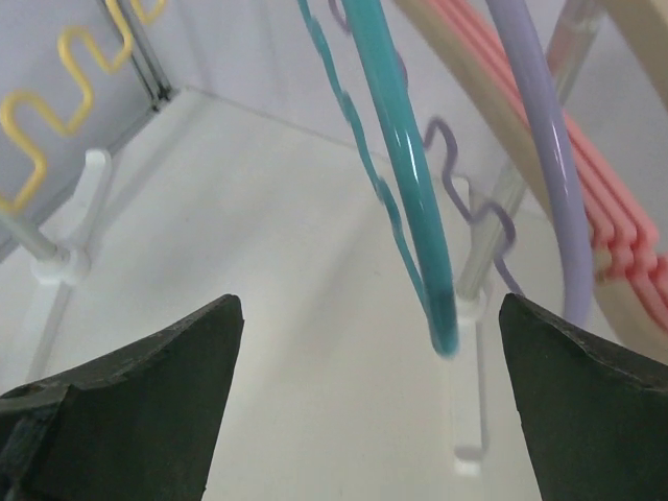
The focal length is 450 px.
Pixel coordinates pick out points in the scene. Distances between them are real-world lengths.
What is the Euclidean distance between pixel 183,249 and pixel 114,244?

9.5 centimetres

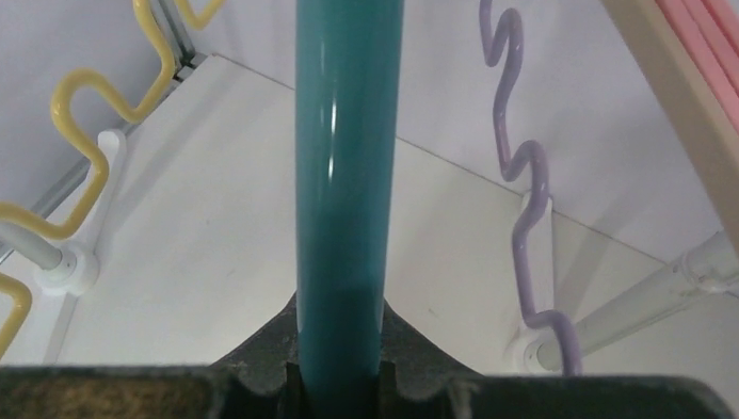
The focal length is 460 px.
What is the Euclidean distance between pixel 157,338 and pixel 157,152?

24.2 centimetres

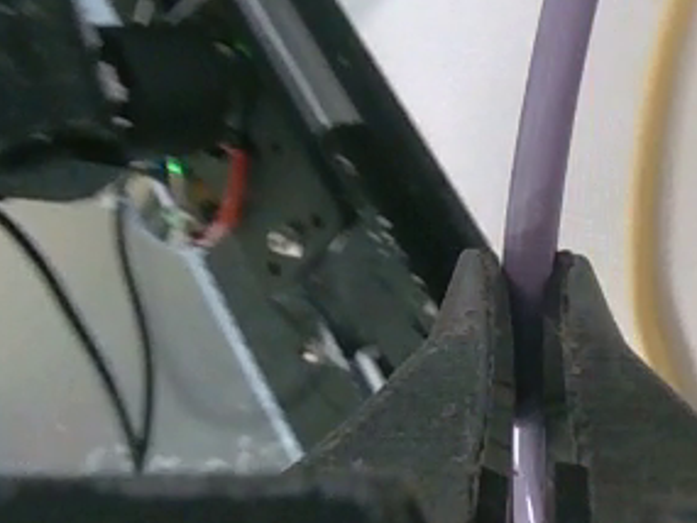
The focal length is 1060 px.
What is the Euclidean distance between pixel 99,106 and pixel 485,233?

15.6 centimetres

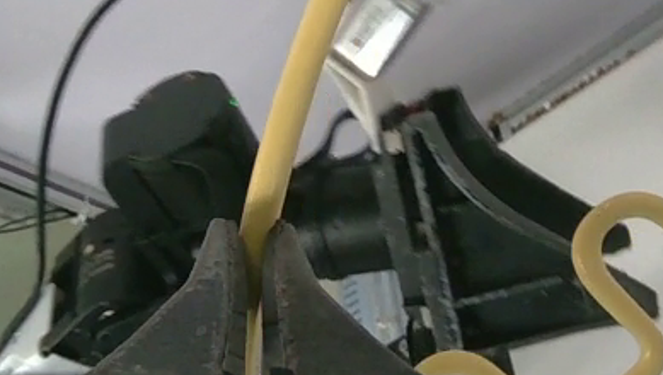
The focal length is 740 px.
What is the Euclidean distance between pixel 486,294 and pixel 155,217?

15.2 centimetres

